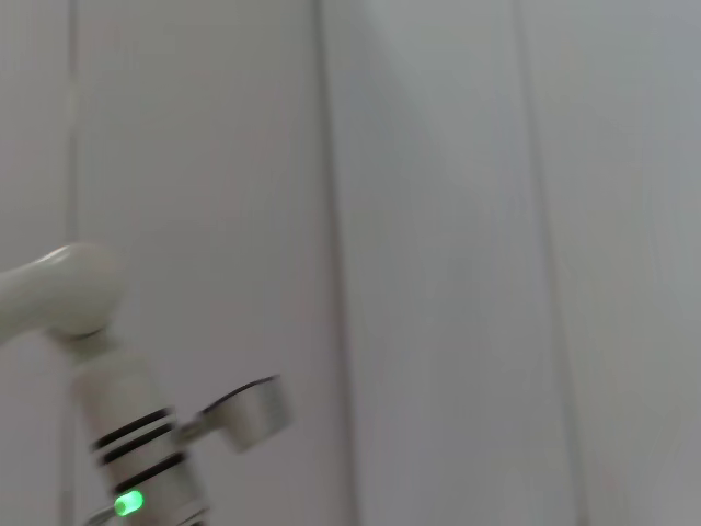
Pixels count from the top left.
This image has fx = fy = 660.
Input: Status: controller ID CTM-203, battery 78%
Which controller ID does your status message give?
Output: The controller ID is CTM-203.
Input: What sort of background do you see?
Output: Plain, pale panels with vertical seams
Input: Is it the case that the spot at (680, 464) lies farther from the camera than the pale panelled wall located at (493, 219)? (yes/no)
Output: No
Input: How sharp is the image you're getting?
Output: It is rather soft and blurry.
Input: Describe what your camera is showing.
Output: A white robot arm with dark bands, a small glowing green light and a short cylindrical part sticking out from its side is at the lower left, in front of plain pale panels.
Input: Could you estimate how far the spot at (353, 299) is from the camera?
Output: 945 millimeters
